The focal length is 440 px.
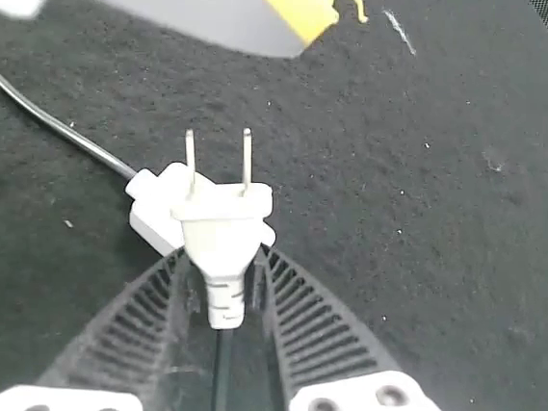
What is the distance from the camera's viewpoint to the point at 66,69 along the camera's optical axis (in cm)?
17.7

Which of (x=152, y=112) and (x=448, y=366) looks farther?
(x=448, y=366)

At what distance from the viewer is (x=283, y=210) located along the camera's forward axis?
20.0cm

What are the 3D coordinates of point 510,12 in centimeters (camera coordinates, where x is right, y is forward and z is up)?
(19.0, 35.7, 15.5)

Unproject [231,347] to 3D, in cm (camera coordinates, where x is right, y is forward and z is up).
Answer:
(-1.6, 16.7, -5.4)

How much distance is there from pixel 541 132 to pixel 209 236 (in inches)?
11.68

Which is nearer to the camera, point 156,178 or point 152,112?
point 156,178

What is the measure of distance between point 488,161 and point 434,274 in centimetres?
9.6

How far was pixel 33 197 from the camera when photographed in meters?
0.155

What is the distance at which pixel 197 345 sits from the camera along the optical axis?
0.161 meters

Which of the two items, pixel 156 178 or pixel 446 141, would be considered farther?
pixel 446 141

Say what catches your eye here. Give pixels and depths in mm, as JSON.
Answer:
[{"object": "white outlet socket", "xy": [151, 218], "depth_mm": 154}, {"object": "white two-prong plug", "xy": [221, 216], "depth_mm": 105}]

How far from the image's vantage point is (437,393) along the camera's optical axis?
0.202 metres

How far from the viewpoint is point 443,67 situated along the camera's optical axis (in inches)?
11.41

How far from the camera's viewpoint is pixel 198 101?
19.9 cm

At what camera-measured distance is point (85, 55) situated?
183 mm

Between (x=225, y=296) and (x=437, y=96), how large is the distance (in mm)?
222

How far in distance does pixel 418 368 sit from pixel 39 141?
0.187 m
